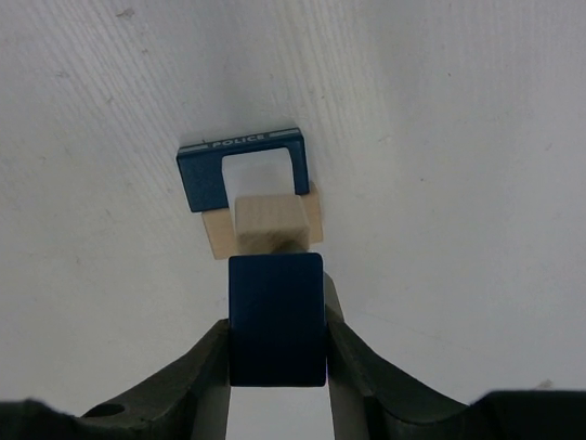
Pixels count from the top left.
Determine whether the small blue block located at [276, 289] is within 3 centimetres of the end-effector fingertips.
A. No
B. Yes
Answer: B.
